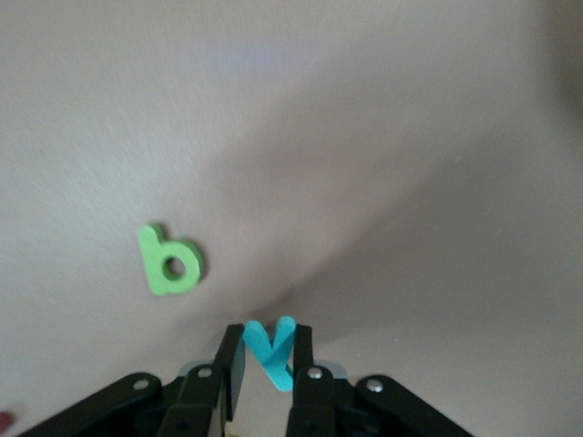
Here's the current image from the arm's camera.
(1) Work out how far the spot at (x=209, y=226) is from the camera's viewpoint.
Solution: 163 mm
(2) What's the range from the camera to the spot at (x=269, y=228)?
Solution: 164 mm
(3) camera to the spot at (x=84, y=313) distance pls
Solution: 168 mm
(4) nearer the camera? the spot at (x=563, y=360) or the spot at (x=168, y=139)
Solution: the spot at (x=168, y=139)
(5) Estimate how far from the lens the spot at (x=21, y=345) is.
Solution: 170 mm
